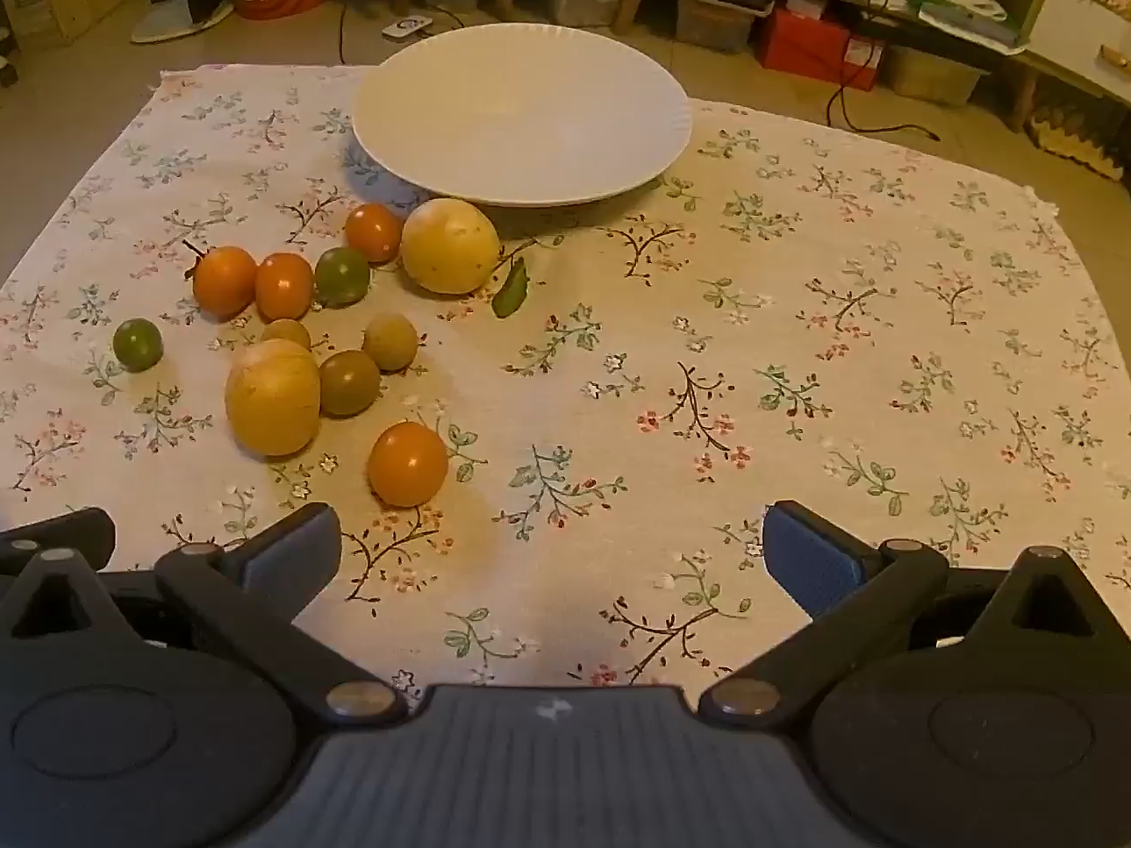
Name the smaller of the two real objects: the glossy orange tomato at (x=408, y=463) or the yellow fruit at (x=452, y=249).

glossy orange tomato

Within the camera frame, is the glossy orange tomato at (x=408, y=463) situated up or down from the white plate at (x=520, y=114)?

down

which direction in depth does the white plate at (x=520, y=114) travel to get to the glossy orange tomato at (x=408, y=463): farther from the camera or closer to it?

closer

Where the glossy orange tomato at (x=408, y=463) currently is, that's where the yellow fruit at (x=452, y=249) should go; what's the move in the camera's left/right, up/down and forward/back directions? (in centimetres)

0.9 to the left, 9.6 down and 5.6 back

